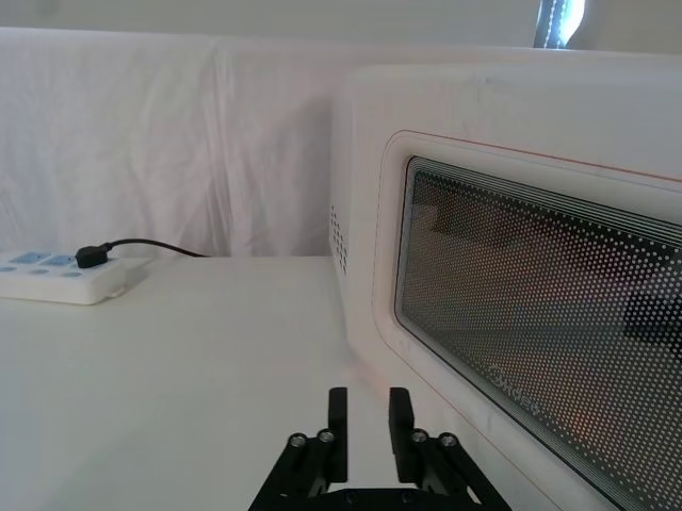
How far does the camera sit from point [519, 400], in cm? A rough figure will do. ~23 cm.
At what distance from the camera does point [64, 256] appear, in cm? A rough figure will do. ~53 cm.
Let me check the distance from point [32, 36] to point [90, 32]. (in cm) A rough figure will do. ~7 cm.
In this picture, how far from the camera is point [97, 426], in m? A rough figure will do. ~0.30 m.
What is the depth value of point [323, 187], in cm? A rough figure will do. ~67 cm.
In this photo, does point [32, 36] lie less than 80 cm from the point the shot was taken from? Yes.
